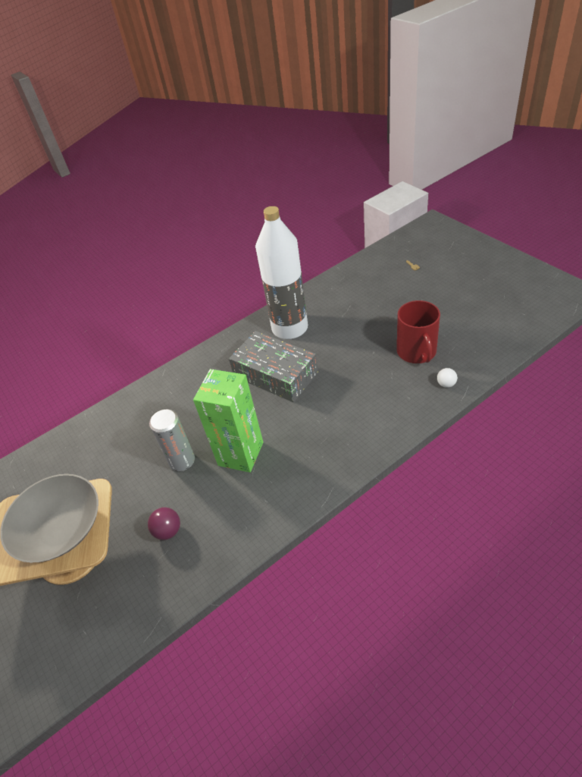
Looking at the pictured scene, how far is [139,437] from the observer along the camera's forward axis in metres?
1.179

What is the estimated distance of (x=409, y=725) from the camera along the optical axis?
1.482 meters

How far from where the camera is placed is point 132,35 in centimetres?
438.6

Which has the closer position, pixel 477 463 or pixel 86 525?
pixel 86 525

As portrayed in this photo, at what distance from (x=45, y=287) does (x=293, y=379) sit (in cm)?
236.6

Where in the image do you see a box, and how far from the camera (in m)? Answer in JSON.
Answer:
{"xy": [229, 419], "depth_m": 0.971}

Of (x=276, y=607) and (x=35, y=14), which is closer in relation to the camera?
(x=276, y=607)

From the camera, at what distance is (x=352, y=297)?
140.2cm

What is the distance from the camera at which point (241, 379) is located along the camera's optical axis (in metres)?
0.977

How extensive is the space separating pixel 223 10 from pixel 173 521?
413.0 centimetres

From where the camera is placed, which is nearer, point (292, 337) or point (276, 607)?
point (292, 337)

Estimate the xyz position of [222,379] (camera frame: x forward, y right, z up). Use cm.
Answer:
(98.4, -12.0, 1.7)

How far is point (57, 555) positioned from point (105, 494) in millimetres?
140

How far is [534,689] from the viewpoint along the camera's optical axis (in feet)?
4.928

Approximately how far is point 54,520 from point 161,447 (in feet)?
0.721

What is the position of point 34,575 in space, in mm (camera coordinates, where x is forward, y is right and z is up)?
(891, -406, -296)

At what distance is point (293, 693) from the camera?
1564 mm

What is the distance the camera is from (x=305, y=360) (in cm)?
118.9
